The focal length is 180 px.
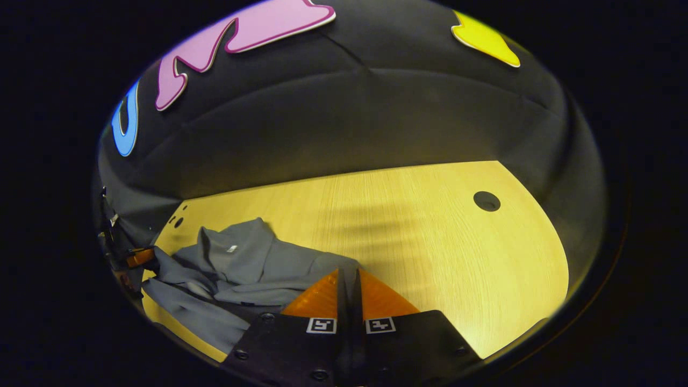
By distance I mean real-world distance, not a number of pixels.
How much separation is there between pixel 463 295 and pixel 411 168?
0.857ft

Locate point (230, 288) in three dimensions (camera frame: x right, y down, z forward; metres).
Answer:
(-0.168, 0.150, 0.178)

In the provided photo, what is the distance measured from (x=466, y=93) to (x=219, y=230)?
1.753 ft

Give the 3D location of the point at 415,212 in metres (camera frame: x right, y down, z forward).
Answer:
(0.103, 0.024, 0.236)

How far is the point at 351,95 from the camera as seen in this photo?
18.6cm

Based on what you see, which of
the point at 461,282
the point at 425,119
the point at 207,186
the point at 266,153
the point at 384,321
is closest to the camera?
the point at 384,321

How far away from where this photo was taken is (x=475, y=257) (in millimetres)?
155

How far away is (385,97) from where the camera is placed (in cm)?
18.5

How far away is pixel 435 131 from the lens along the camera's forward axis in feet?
0.742

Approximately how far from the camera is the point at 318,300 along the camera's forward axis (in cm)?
9.2

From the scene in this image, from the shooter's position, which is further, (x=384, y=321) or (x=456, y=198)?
(x=456, y=198)

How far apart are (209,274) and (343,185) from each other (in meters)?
0.318

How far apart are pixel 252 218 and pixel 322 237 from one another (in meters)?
0.164

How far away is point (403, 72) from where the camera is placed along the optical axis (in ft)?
0.491

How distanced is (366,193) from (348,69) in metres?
0.218

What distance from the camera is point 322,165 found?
309 mm

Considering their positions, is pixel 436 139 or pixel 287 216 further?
pixel 287 216

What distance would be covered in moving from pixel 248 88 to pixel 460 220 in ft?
1.189

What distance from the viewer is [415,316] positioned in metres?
0.061

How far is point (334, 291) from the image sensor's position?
10.5 cm

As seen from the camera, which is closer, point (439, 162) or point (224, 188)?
point (439, 162)

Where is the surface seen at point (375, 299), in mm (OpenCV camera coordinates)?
(20, 73, 91)

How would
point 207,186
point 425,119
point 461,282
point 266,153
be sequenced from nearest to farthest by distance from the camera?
point 461,282, point 425,119, point 266,153, point 207,186
